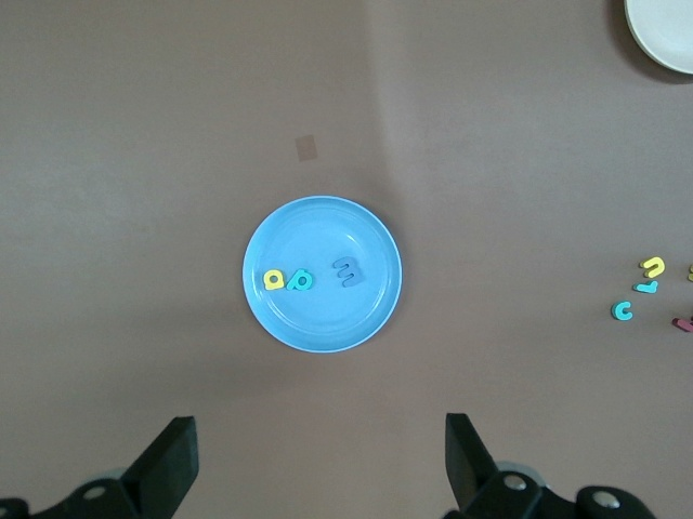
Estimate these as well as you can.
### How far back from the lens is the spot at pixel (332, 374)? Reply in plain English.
The distance between the camera and the spot at pixel (332, 374) comes out to 562 mm.

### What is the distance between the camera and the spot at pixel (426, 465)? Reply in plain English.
The estimated depth of the spot at pixel (426, 465) from the camera is 576 mm.

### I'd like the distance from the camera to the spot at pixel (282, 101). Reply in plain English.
From the viewpoint of this photo, the spot at pixel (282, 101) is 523 mm away.

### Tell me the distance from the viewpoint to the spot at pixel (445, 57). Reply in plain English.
Judging by eye, the spot at pixel (445, 57) is 517 mm from the camera.

